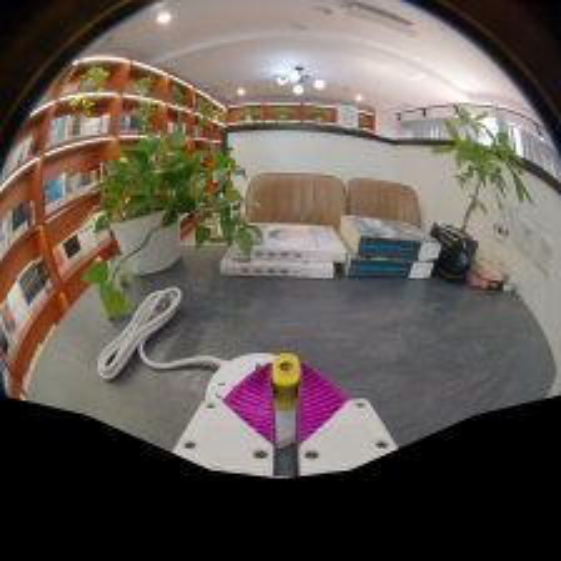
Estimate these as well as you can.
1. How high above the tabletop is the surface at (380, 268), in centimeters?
2.2
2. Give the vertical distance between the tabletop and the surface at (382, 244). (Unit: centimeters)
7.1
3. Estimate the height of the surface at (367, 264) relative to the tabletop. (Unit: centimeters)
3.0
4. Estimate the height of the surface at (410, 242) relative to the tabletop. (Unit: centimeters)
7.9
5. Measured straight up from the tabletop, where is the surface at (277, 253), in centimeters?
4.1
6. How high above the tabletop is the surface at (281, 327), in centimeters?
0.0
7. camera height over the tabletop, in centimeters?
21.2
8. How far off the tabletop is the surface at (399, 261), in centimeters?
3.7
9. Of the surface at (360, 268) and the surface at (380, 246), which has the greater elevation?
surface at (380, 246)
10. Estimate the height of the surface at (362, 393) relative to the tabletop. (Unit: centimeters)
0.0
